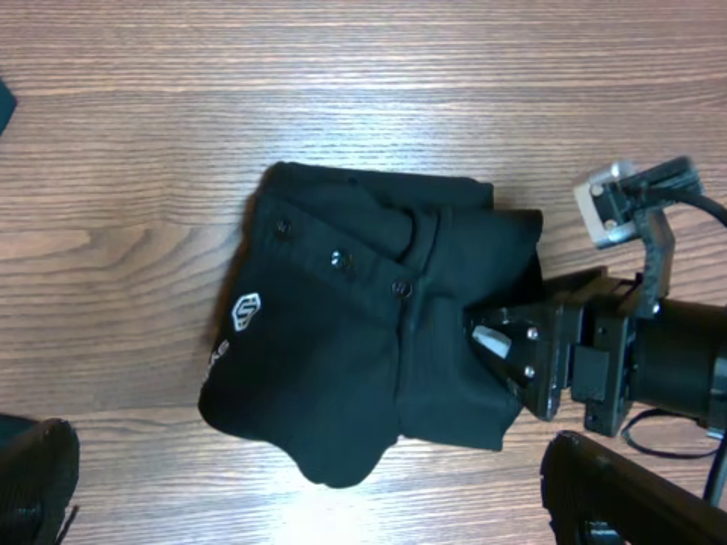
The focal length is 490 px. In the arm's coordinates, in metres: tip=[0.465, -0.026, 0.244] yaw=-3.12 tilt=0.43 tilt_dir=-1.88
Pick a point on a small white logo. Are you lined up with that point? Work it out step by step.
Small white logo: at (246, 309)
Spot straight below the gripper: (261, 313)
Offset right in the image ≈ -0.009 m
Offset up in the image ≈ 0.001 m
Image right, in the arm's axes = (cos(yaw), sin(yaw)) = (cos(-3.12), sin(-3.12)) = (-1.000, -0.022)
Image up, in the arm's axes = (-sin(yaw), cos(yaw)) = (0.022, -1.000)
Move = offset right · image right + offset up · image up = -0.009 · (-1.000, -0.022) + 0.001 · (0.022, -1.000) = (0.009, -0.001) m
Goal = tip + move = (0.465, -0.026) + (0.009, -0.001) = (0.474, -0.027) m
Distance to move = √(0.009² + (-0.001)²) = 0.009 m
Lined up (within 0.02 m)? 0.009 < 0.02, so yes
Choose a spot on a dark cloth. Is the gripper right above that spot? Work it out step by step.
Dark cloth: at (380, 250)
Spot straight below the gripper: (261, 313)
Offset right in the image ≈ 0.067 m
Offset up in the image ≈ 0.038 m
Image right, in the arm's axes = (cos(yaw), sin(yaw)) = (cos(-3.12), sin(-3.12)) = (-1.000, -0.022)
Image up, in the arm's axes = (-sin(yaw), cos(yaw)) = (0.022, -1.000)
Move = offset right · image right + offset up · image up = 0.067 · (-1.000, -0.022) + 0.038 · (0.022, -1.000) = (-0.066, -0.039) m
Goal = tip + move = (0.465, -0.026) + (-0.066, -0.039) = (0.399, -0.065) m
Distance to move = √((-0.066)² + (-0.039)²) = 0.077 m
Lined up (within 0.02 m)? 0.077 ≥ 0.02, so no
